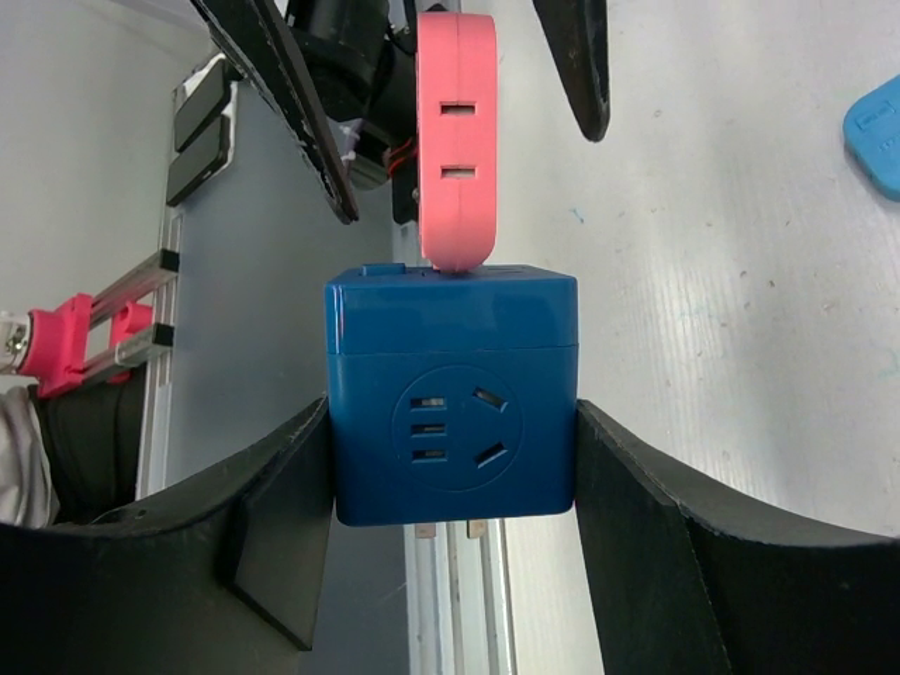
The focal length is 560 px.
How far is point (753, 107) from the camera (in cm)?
31.3
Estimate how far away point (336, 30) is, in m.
0.369
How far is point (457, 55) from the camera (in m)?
0.114
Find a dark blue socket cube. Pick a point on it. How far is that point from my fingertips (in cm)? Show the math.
Where the fingertips would meet: pixel (456, 412), depth ≈ 14.9 cm
Dark blue socket cube: pixel (454, 366), depth ≈ 12.7 cm
Ahead = object depth − fingertip depth = 12.7 − 14.9 = -2.2 cm
Right of the fingertips ≈ 0.0 cm
Down from the fingertips ≈ -1.3 cm
Total distance = √(ahead² + right² + down²) = √((-2.2)² + 0.0² + (-1.3)²) = 2.6 cm
